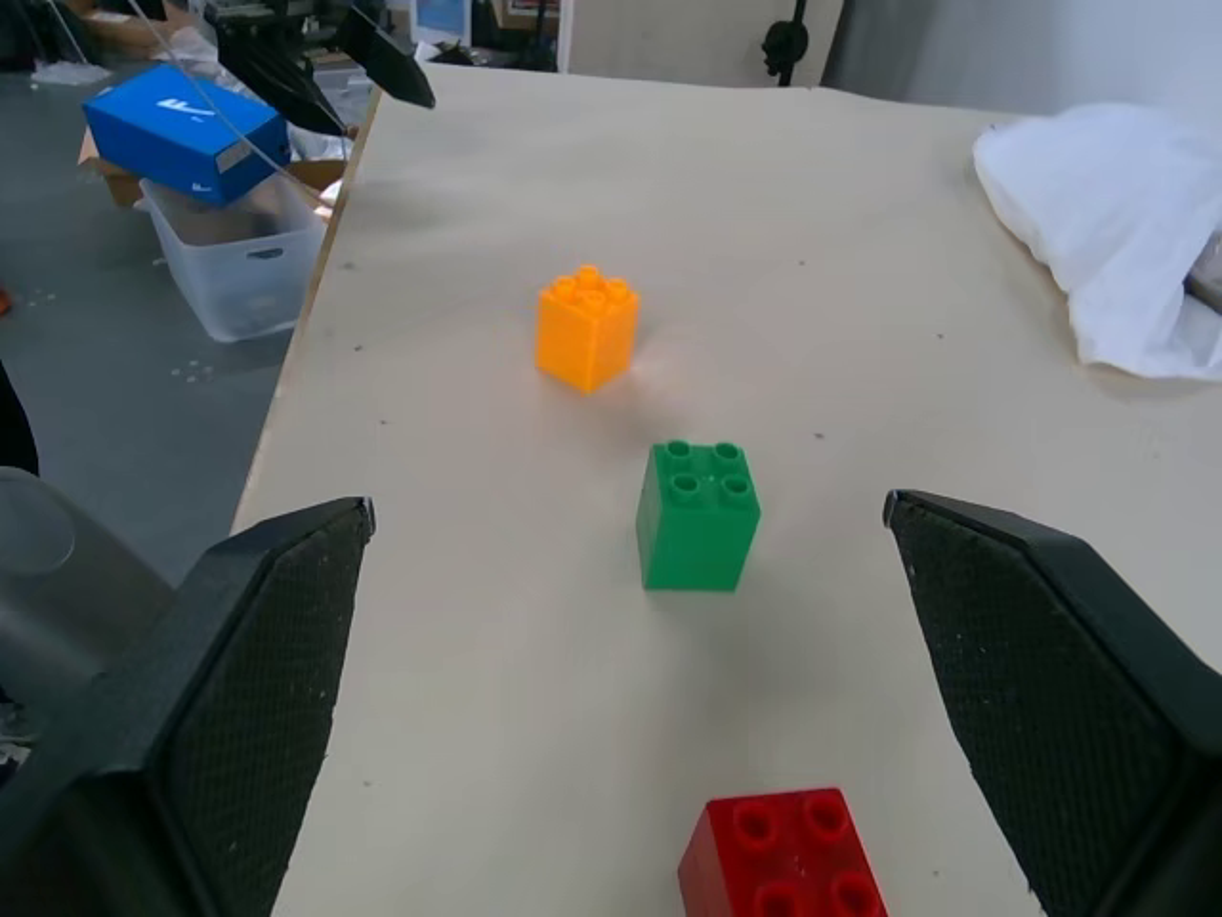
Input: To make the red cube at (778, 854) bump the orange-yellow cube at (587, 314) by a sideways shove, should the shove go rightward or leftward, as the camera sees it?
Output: Leftward
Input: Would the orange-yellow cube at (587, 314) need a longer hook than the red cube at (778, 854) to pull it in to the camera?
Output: Yes
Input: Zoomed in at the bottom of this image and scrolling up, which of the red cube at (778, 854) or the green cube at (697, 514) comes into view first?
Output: The red cube
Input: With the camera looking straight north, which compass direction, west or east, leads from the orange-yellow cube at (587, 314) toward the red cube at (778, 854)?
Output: East
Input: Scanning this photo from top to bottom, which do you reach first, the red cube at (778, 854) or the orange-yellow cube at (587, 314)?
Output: The orange-yellow cube
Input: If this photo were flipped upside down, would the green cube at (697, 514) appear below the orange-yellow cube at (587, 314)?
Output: No
